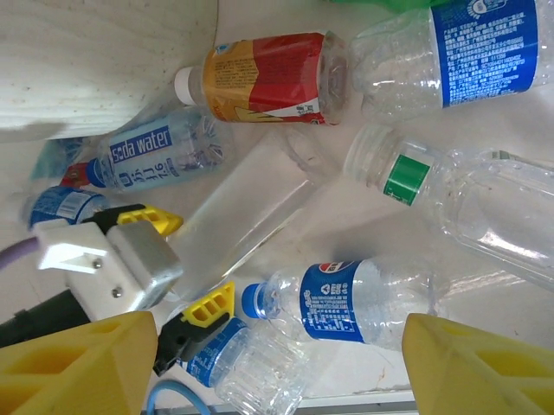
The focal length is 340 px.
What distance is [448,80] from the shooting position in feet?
0.57

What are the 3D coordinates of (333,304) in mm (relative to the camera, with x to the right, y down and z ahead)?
(38, 64, 224)

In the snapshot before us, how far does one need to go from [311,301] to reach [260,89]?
0.482 feet

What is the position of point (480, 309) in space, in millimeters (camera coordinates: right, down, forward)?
(144, 72, 236)

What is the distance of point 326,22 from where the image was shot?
0.809 ft

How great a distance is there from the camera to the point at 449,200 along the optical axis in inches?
7.14

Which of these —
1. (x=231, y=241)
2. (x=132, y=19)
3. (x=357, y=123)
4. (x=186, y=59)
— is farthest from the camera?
(x=231, y=241)

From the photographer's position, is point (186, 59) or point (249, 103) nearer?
point (249, 103)

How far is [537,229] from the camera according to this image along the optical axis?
0.16m

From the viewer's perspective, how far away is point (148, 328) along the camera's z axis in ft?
0.29

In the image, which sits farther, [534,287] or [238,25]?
[238,25]

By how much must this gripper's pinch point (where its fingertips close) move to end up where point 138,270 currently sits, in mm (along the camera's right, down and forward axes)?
(-73, -1, 85)

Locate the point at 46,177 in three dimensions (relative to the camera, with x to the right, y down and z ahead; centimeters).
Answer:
(-26.0, -3.4, 38.3)

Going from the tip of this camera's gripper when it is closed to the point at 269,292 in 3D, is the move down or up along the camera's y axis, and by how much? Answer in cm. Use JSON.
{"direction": "down", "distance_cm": 3.4}

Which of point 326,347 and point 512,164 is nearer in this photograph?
point 512,164

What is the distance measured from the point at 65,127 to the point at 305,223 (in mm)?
197

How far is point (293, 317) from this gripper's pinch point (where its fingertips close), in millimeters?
159

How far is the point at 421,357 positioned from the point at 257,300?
21.2 cm

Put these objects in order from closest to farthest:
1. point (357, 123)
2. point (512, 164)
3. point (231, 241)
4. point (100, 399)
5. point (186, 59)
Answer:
point (100, 399) < point (512, 164) < point (357, 123) < point (186, 59) < point (231, 241)

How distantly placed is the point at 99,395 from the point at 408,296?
0.19m

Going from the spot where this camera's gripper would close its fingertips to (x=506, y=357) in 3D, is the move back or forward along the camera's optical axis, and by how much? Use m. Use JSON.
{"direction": "back", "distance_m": 0.023}

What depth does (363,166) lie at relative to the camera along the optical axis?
212 mm

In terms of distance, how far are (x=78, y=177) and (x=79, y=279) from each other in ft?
0.67

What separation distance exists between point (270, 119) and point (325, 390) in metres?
0.25

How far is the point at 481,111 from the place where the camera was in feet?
0.70

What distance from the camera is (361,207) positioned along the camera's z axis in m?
0.26

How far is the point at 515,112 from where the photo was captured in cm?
20.5
